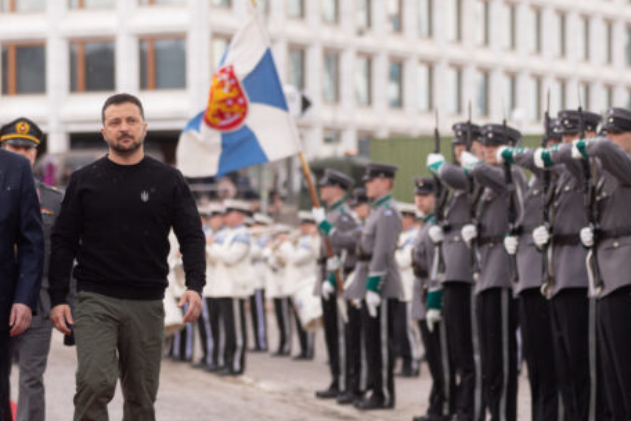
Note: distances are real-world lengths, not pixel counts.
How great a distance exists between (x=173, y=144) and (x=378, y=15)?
36.9 feet

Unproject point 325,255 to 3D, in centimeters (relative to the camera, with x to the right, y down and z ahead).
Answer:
(10, 44, 1803)

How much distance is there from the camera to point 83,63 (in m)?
64.2

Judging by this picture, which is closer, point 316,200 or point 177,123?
point 316,200

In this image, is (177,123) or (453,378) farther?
(177,123)

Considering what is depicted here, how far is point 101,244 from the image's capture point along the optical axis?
8998mm

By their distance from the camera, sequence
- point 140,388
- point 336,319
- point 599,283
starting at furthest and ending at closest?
1. point 336,319
2. point 599,283
3. point 140,388

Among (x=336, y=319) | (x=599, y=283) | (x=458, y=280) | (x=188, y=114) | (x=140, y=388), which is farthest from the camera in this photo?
(x=188, y=114)

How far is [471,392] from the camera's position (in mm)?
14276

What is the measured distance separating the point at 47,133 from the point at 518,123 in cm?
2085

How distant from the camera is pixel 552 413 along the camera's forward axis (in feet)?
42.4

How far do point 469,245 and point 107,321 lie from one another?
5530 mm

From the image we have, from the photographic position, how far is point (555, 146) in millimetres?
12624

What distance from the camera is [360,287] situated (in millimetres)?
16559

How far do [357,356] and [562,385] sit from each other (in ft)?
14.1

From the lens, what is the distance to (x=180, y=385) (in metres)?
19.3

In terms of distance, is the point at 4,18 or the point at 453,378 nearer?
the point at 453,378

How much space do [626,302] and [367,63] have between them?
60.0 m

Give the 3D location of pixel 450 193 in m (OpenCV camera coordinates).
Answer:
(1.05, -0.13, 14.42)

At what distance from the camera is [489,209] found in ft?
45.1

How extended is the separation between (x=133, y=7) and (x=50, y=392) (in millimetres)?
46581

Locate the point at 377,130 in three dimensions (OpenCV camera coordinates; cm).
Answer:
(238, -307, 7137)

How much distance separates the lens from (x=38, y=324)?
10738 millimetres
